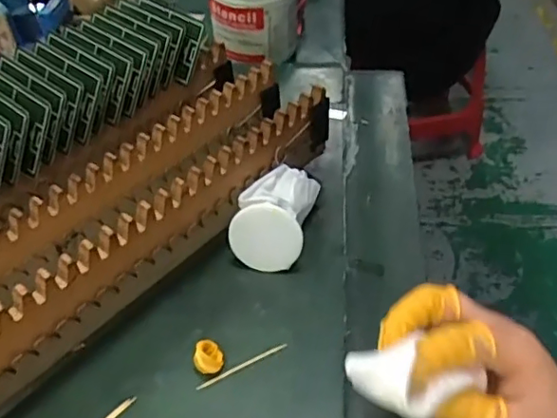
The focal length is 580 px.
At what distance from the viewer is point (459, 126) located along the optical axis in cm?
159.2

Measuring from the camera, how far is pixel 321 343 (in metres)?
0.39

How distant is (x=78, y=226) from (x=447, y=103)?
1646 mm

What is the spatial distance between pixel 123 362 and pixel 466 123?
4.594ft

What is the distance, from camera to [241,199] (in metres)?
0.42

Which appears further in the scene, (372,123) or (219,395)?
(372,123)

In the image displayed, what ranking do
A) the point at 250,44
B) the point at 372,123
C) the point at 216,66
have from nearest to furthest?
the point at 216,66
the point at 372,123
the point at 250,44

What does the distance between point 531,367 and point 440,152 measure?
143.5 cm

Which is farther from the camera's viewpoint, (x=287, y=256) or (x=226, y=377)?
(x=287, y=256)

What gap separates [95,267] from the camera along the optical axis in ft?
1.16

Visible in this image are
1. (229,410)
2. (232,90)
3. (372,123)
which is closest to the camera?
(229,410)

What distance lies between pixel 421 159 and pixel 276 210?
4.364 feet

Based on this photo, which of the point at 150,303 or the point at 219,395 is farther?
the point at 150,303

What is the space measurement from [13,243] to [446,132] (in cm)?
140.8

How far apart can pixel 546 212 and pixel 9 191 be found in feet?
4.64

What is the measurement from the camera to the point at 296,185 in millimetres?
442

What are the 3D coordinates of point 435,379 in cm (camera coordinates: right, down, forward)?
(7.4, 8.1, 27.2)

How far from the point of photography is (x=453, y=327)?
0.932 ft

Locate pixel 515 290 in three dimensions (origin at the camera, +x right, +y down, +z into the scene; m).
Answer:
(0.548, 0.187, 1.315)

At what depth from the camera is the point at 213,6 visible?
641 millimetres

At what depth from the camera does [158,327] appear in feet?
1.29

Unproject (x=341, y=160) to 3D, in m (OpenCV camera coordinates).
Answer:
(0.056, -0.044, 0.521)

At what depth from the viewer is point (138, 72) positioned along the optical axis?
0.45 m
